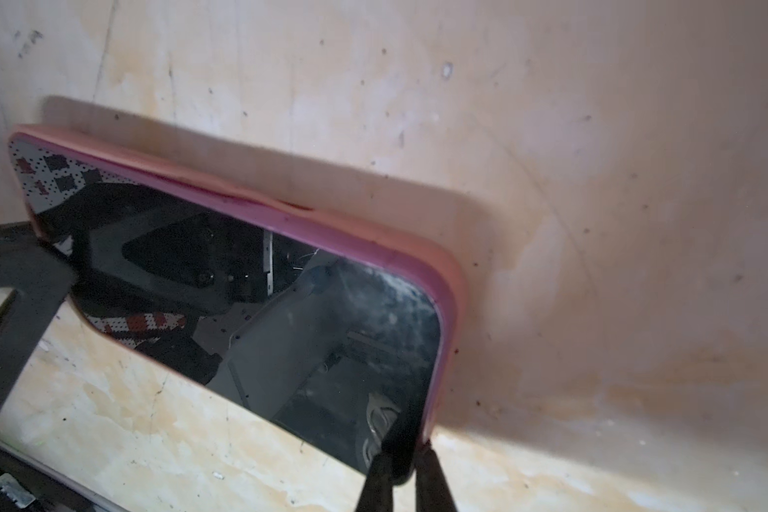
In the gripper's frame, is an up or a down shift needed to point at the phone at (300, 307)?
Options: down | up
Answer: up
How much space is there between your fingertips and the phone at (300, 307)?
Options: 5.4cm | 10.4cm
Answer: 5.4cm
